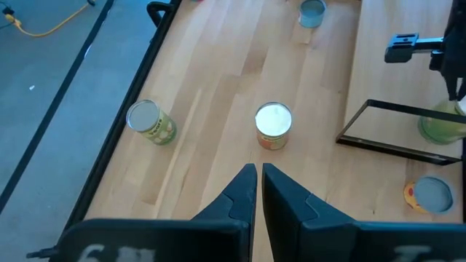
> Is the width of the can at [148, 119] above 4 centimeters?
yes
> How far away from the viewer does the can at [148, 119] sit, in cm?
45.9
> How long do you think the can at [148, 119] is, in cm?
11.0
